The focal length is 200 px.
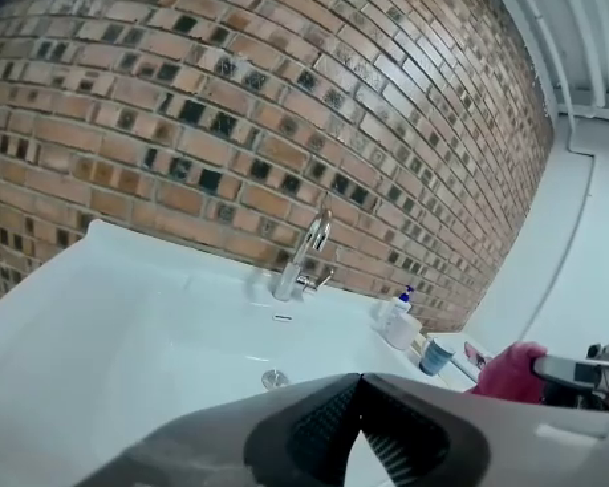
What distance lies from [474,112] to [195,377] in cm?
110.4

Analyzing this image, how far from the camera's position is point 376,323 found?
0.588 meters

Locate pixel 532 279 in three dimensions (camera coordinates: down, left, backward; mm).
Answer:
(166, -1302, -681)

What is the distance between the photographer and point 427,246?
2.187ft

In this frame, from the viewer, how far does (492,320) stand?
31.80 inches

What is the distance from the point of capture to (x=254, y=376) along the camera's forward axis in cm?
32.4

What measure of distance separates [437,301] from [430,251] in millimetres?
320

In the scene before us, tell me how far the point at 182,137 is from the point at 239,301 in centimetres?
38.6

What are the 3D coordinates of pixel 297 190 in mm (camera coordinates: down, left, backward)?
(-135, 19, -516)

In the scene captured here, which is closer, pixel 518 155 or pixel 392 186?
pixel 392 186

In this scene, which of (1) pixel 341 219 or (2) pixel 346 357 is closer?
(2) pixel 346 357

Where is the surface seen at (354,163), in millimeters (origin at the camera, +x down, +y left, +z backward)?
(-220, -130, -522)

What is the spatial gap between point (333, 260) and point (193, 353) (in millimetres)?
433

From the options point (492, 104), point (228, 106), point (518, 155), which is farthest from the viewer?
point (518, 155)

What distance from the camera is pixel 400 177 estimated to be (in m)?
0.554

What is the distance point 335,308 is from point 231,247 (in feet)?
1.115

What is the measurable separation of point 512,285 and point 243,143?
4.854ft

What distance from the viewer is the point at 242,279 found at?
20.14 inches

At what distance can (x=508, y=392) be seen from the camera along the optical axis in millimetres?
102

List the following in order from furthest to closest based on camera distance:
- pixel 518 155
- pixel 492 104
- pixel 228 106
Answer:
pixel 518 155 → pixel 492 104 → pixel 228 106

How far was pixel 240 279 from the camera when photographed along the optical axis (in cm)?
51.0

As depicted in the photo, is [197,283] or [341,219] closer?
[197,283]

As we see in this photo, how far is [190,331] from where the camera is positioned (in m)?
0.345
